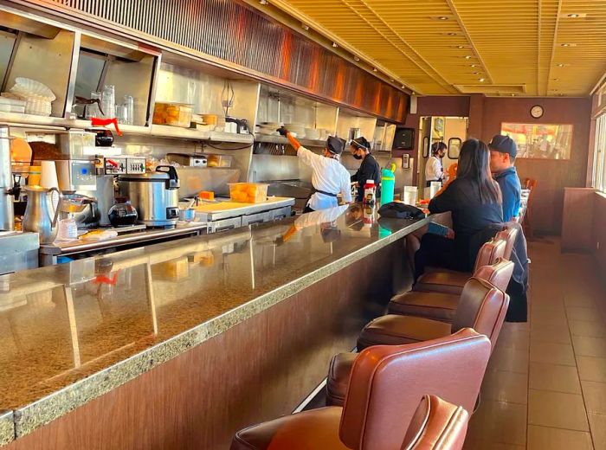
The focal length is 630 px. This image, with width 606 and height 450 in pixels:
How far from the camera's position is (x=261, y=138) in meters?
6.97

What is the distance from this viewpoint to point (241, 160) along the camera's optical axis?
6.95 meters

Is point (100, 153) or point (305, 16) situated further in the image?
point (305, 16)

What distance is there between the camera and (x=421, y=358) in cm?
124

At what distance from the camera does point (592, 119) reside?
13.4 m

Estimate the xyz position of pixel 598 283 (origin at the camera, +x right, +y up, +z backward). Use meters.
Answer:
(3.72, -0.74, -7.96)

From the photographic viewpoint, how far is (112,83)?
5160mm

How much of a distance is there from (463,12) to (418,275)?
9.00 ft

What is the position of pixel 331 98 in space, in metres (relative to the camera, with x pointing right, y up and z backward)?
(0.40, 1.80, -8.99)

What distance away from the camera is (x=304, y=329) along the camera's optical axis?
123 inches

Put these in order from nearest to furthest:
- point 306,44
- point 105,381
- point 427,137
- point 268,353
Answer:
1. point 105,381
2. point 268,353
3. point 306,44
4. point 427,137

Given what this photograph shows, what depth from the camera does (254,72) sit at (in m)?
6.53

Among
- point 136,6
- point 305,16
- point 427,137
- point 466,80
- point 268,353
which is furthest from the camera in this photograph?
point 427,137

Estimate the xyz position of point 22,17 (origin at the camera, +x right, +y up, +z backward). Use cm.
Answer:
(-170, 126, -383)

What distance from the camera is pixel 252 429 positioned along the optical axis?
1.74 m

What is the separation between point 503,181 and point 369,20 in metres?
2.30

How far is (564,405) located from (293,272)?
101 inches

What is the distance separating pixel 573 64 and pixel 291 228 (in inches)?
281

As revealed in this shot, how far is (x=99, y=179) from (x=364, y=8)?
302 centimetres

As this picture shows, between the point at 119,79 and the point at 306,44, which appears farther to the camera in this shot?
the point at 306,44

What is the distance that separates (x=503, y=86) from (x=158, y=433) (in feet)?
38.2

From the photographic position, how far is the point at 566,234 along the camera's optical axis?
11.0 meters

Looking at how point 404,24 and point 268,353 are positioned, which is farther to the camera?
point 404,24
